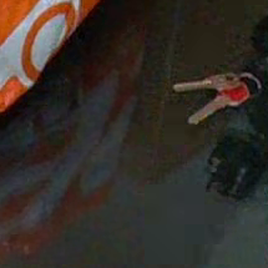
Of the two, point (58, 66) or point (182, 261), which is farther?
point (58, 66)

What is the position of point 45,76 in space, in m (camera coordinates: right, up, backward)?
(-0.065, 0.042, -0.373)

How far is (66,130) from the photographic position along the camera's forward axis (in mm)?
349

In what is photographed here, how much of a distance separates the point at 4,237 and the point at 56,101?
0.354 ft

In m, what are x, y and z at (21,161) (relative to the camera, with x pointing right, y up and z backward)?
(-0.075, -0.019, -0.333)

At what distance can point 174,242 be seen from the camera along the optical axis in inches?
12.09

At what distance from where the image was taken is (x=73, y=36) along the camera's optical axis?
397 mm

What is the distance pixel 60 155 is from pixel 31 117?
0.04 m

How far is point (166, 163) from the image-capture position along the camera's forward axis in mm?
338

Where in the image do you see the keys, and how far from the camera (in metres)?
[222, 90], 0.366 metres

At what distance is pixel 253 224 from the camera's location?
12.51 inches

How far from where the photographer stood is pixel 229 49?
0.40m

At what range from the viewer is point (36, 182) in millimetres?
324

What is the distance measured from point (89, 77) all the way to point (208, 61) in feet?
0.29

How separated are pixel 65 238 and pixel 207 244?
0.09 meters

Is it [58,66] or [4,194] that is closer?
[4,194]

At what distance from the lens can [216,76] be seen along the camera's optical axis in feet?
1.23
